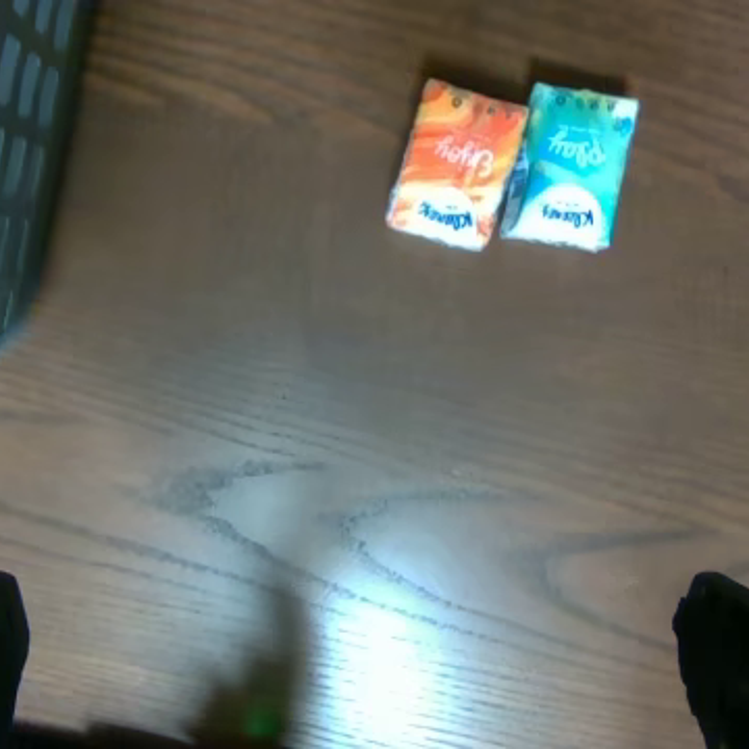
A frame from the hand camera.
[request] How far is the orange packet at (460, 152) from where the fingertips are in cm? Tell me briefly.
[reply] From the end effector fingertips to the orange packet at (460, 152) it is 28.5 cm.
[request] How far is the green packet at (569, 175) from where the fingertips are in cm? Tell me briefly.
[reply] From the end effector fingertips to the green packet at (569, 175) it is 28.9 cm.
